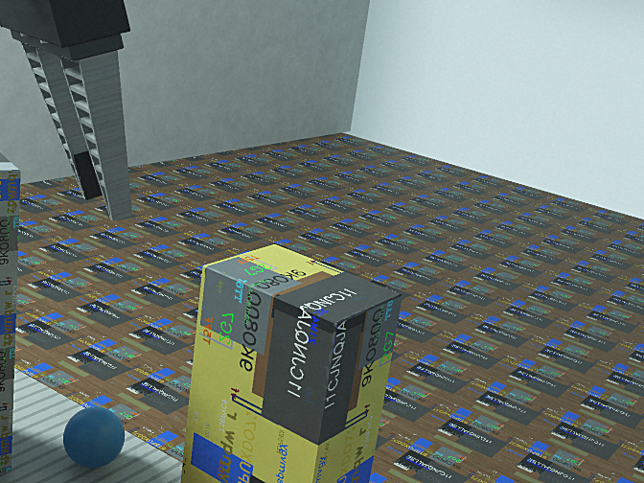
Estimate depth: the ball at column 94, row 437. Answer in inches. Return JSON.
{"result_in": 23.5}
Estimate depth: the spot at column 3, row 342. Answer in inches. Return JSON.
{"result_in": 22.2}
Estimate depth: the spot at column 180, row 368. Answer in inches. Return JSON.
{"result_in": 100.1}
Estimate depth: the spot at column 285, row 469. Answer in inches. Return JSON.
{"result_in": 19.4}
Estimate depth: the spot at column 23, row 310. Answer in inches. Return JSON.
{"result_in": 108.0}
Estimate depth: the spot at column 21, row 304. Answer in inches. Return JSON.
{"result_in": 109.6}
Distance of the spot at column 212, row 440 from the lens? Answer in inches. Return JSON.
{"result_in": 20.6}
